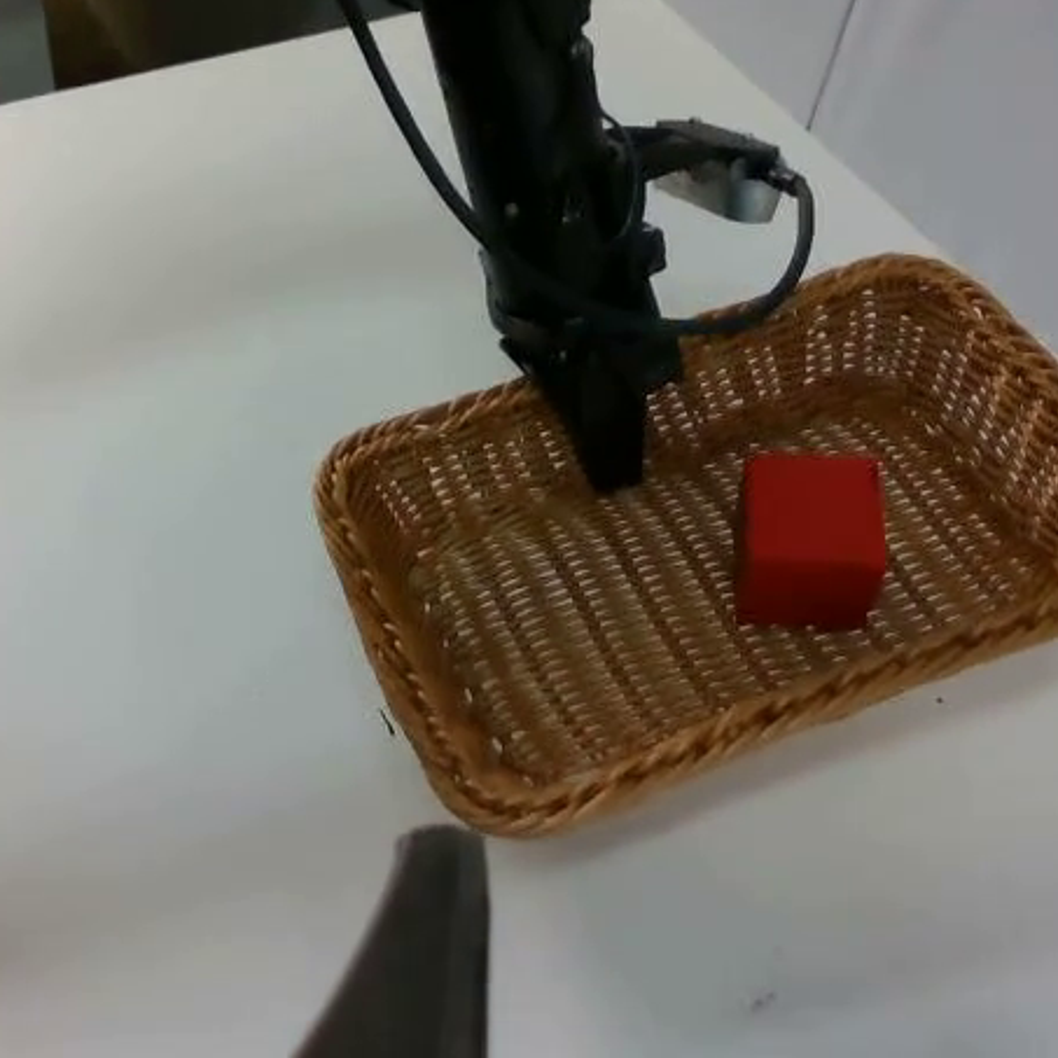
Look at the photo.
what is distance of the cube to the camera
No need to be exact.
59 centimeters
Grasp planning: width of the cube? No need to be exact.
6 centimeters
What's the straight distance from the basket located at (440, 636) over to the cube located at (813, 538)? No need to be exact.
16 centimeters
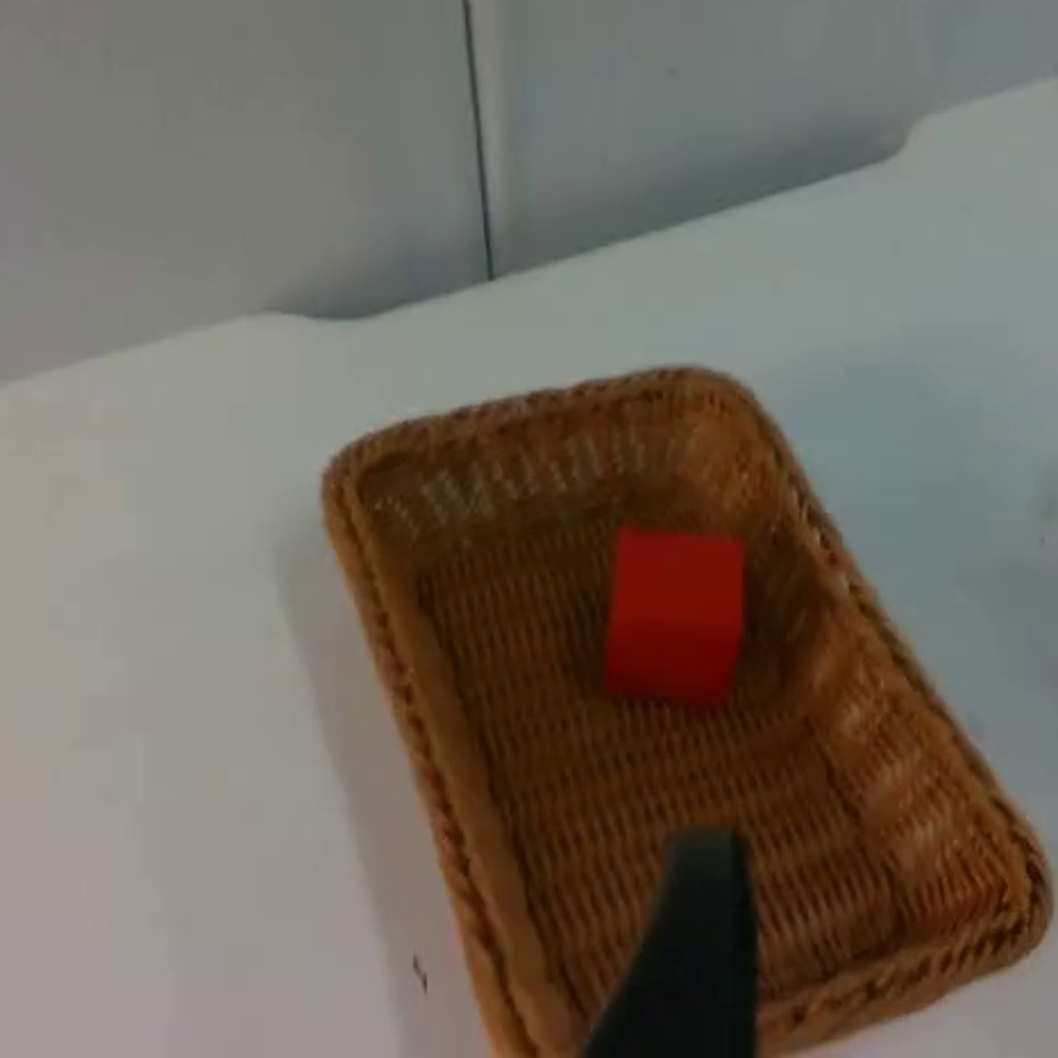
what is distance of the cube to the camera
No need to be exact.
51 centimeters
What's the straight distance from the basket located at (446, 718) over to the cube located at (673, 614)? No need to be exact.
9 centimeters
